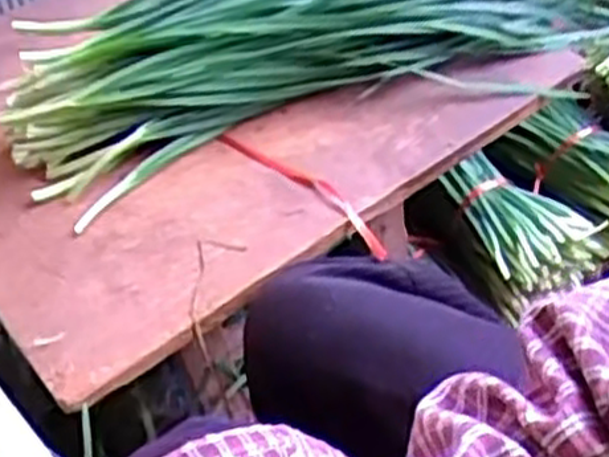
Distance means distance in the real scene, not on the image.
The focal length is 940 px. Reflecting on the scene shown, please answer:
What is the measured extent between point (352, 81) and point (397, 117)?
4.2 centimetres

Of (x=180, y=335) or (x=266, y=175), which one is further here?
(x=266, y=175)

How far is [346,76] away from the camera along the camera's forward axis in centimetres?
65.7

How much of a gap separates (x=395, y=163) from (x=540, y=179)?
0.383 meters

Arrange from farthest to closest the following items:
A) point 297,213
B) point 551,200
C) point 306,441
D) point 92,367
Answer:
point 551,200 → point 297,213 → point 92,367 → point 306,441

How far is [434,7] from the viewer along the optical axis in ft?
2.226

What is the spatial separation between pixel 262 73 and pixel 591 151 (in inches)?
16.21

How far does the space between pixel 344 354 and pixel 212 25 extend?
0.275 m

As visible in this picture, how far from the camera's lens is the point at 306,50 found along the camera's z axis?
652 mm

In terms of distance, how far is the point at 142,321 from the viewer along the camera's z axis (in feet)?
1.821

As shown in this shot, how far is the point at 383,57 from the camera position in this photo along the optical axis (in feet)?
2.172

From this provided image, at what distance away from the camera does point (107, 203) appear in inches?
24.92

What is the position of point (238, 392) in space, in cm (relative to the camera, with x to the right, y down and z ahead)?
(-5.3, 13.5, 79.7)

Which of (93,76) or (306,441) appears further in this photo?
(93,76)

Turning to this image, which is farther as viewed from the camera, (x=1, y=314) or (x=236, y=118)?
(x=236, y=118)

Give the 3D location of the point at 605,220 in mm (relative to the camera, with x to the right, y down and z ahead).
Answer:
(280, -7, 862)

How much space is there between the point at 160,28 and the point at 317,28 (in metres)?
0.107

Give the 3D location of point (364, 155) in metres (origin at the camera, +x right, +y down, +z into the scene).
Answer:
(0.040, -0.048, 0.622)

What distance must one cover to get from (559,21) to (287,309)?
13.26 inches

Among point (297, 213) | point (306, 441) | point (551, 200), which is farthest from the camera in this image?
point (551, 200)

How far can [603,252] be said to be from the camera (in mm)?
875

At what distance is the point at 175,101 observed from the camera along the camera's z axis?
0.639 m

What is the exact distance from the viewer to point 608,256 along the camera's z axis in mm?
883
